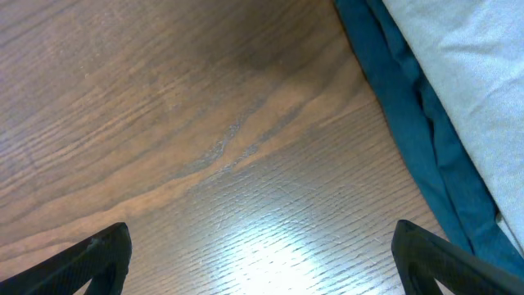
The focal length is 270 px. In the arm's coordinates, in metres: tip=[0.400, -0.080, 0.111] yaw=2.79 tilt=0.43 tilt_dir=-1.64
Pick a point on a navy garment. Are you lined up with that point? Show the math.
Navy garment: at (437, 160)
Going straight down, the gripper lands at: (278, 186)
Offset right in the picture ~ 0.117 m
Offset up in the picture ~ 0.024 m
Picture right, in the arm's axes = (cos(yaw), sin(yaw)) = (cos(2.79), sin(2.79)) = (-0.939, 0.344)
Picture up, in the arm's axes = (-sin(yaw), cos(yaw)) = (-0.344, -0.939)
Move = offset right * picture right + offset up * picture up = 0.117 * (-0.939, 0.344) + 0.024 * (-0.344, -0.939) = (-0.118, 0.018) m
Target = tip + move = (0.400, -0.080) + (-0.118, 0.018) = (0.282, -0.062) m
Distance to move = sqrt((-0.118)**2 + 0.018**2) = 0.119 m
Lined up (within 0.02 m)? 0.119 >= 0.02, so no
